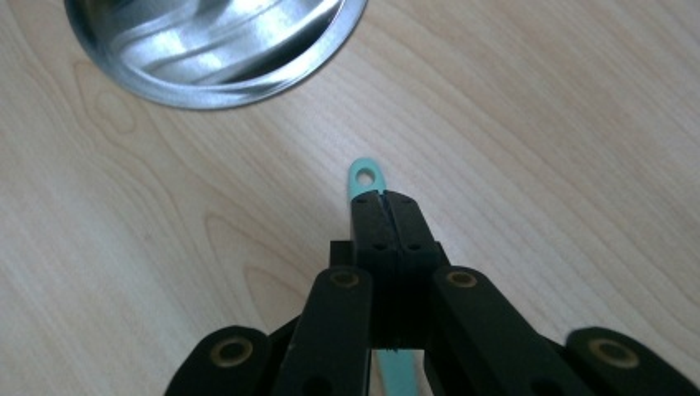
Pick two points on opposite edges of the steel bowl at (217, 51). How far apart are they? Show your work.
Real span ≈ 11.1 cm
Edges: (88, 55), (332, 55)
Span in pixels = 332 − 88 = 244 px
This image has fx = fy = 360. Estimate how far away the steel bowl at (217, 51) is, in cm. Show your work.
Distance = focal length × real span / span in pixels = 360 × 11.1 / 244 = 16.4 cm
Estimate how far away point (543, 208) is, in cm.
15.0
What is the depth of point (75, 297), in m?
0.147
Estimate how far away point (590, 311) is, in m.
0.143
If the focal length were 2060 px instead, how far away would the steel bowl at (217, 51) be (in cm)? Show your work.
Distance = focal length × real span / span in pixels = 2060 × 11.1 / 244 = 93.7 cm
